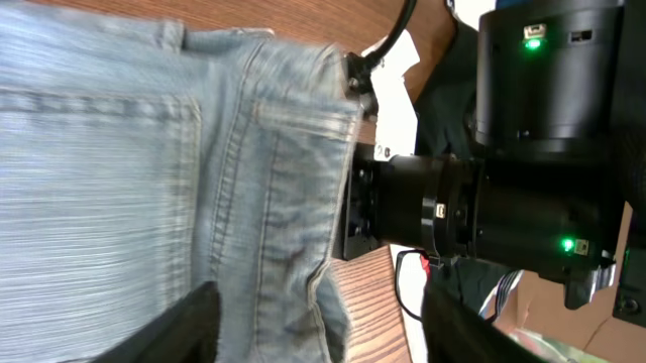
> Estimate the true distance between point (606, 36) and point (164, 123).
Approximately 23 cm.
> Tell me the distance from the viewpoint to point (507, 194).
The depth is 15 cm.
> what is distance of point (465, 23) to the camera
I'd say 47 cm.
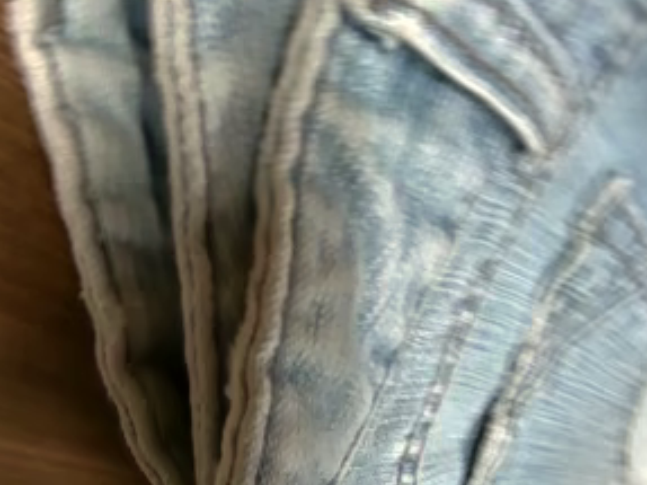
> Estimate the true distance between point (118, 41) and point (129, 181).
Approximately 2 cm.
> Tell me the distance from the viewpoint to point (129, 181).
The depth is 11 cm.
> what is distance of point (89, 368) to the camera
I'd say 13 cm.
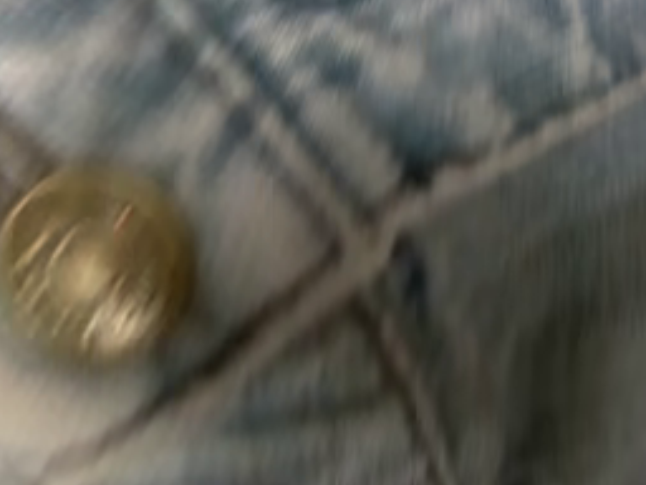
> Estimate the true distance between point (56, 193) and point (483, 150).
Approximately 5 cm.
> Tell me the distance from the viewpoint to point (117, 97).
The depth is 8 cm.
> what is distance of point (205, 375) to the camera
I'd say 10 cm.
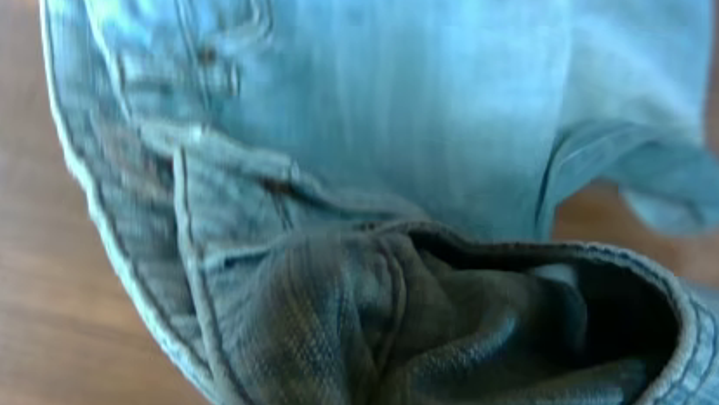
> Estimate the true distance between point (193, 124) and point (68, 299).
Approximately 12 cm.
> Tell me the distance from the viewpoint to point (68, 299).
The depth is 31 cm.
> what is distance of point (327, 26) to the camera
I'd say 31 cm.
